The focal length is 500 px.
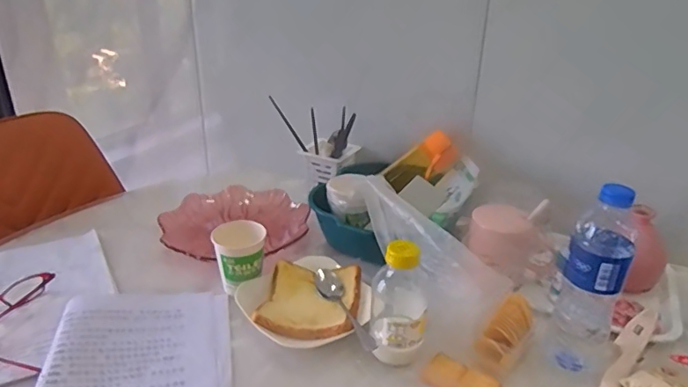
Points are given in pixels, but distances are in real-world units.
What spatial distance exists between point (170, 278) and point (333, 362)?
1.003 feet

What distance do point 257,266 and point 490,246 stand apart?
32.1 cm

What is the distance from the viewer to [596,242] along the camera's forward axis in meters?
0.509

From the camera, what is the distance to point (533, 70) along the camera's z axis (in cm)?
78.2

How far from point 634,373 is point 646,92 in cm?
40.8

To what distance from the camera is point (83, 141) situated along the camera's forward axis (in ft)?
3.090

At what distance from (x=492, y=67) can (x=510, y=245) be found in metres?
0.296

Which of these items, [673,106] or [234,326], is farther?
[673,106]

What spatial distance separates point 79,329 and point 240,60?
0.704 meters

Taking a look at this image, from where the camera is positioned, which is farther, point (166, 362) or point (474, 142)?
point (474, 142)

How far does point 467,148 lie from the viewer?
85.2 centimetres

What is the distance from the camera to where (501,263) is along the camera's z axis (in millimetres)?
686

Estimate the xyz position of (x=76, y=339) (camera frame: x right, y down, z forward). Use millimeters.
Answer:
(-309, 170, 578)

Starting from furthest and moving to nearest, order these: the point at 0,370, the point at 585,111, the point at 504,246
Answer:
the point at 585,111, the point at 504,246, the point at 0,370

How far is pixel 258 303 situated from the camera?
0.645 m

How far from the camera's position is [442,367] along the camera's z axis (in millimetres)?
572

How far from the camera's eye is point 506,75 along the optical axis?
2.611 feet

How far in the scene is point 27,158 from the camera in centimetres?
89.1

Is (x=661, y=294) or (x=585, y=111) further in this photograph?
(x=585, y=111)

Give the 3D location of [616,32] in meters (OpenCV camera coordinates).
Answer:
(0.395, -0.233, 0.723)

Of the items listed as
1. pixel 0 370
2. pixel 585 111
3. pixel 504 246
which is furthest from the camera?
pixel 585 111

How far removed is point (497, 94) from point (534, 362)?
0.428m

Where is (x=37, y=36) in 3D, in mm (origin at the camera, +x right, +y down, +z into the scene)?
(-863, -442, 1402)
